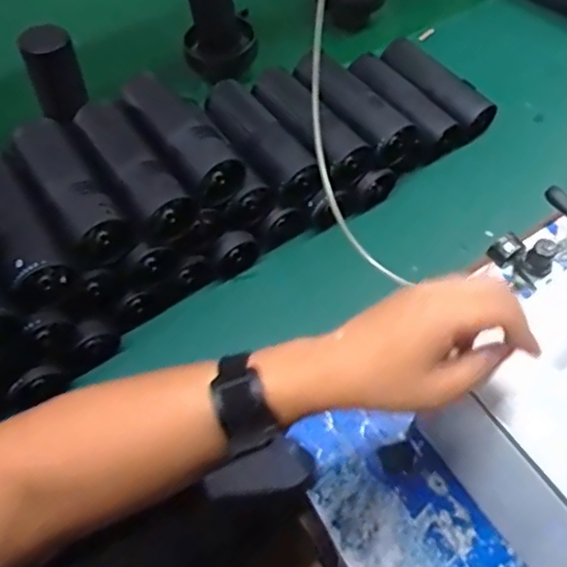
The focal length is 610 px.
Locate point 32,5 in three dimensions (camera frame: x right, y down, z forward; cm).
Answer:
(-44.3, -49.2, 107.3)

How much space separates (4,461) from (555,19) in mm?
926

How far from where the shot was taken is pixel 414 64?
776 millimetres

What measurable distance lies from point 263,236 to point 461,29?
495 millimetres

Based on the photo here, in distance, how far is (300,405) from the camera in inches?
16.07

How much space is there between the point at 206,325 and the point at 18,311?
0.212 meters

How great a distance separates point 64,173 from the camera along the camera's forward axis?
0.567m

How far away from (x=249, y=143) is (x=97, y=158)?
16.1 cm

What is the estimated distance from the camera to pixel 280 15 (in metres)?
0.985

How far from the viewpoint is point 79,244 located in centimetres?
53.3

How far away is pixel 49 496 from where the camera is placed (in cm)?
39.9

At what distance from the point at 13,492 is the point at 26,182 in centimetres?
29.9

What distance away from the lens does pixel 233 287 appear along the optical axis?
2.246 ft

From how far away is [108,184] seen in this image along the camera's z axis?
21.51 inches

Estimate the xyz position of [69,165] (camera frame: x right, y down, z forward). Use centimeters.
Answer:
(-19.8, -10.9, 56.7)

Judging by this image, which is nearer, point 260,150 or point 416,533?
point 416,533

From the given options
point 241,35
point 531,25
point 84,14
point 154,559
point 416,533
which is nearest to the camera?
point 416,533

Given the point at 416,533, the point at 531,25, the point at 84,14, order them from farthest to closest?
the point at 84,14
the point at 531,25
the point at 416,533

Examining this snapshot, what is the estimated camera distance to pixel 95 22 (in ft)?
3.755

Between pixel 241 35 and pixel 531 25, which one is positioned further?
pixel 531 25

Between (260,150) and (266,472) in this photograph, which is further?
(260,150)

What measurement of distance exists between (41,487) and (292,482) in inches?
6.26

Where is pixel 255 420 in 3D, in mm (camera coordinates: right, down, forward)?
(-18, 89, 403)
